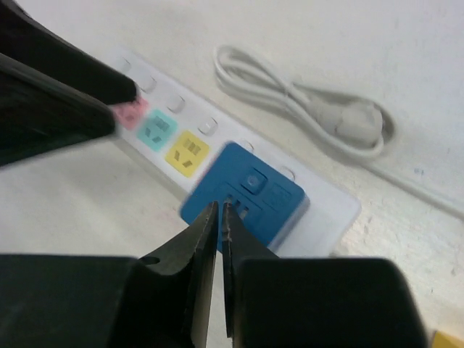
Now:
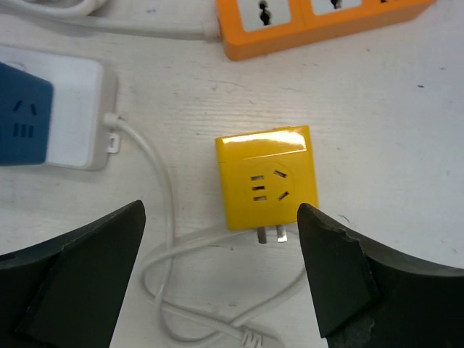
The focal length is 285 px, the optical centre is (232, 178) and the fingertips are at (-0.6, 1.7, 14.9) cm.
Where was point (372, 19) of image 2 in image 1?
out of view
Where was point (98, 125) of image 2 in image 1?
[330, 254]
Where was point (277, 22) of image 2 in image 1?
out of view
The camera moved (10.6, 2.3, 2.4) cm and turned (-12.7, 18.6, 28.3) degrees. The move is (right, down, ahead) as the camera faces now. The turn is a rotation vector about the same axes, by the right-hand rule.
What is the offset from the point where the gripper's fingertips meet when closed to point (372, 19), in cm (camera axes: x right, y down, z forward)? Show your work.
Match in image 1: out of view, so can't triangulate
Estimated depth ≈ 20.0 cm
Right of the camera ≈ 10.0 cm
Down from the camera ≈ -11.3 cm
Offset = (right, down, depth) − fingertips = (10.0, -11.3, 20.0) − (-0.6, 1.7, 14.9) = (10.6, -13.0, 5.1) cm
Between the fingers? no
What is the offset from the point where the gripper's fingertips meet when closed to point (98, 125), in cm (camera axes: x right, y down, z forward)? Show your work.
Match in image 1: (330, 254)
Lens distortion: small
Without the rotation = (330, 254) rotated by (12.7, -18.6, -28.3) degrees = (243, 159)
Parallax in x = 243 − 98 = 145 px
Pixels from centre = 243 − 232 = 11 px
Depth = (focal length × move right − pixels from centre × move ahead) / parallax = (285 × 10.6 − 11 × 2.4) / 145 = (3021 − 26.4) / 145 = 2994.6 / 145 = 20.7 cm
Right of the camera = (x − centre x) × depth / focal length = (98 − 232) × 20.7 / 285 = -9.7 cm
Down from the camera = (y − centre y) × depth / focal length = (125 − 178) × 20.7 / 285 = -3.8 cm
Offset = (right, down, depth) − fingertips = (-9.7, -3.8, 20.7) − (-0.6, 1.7, 14.9) = (-9.1, -5.5, 5.8) cm
Between the fingers? no
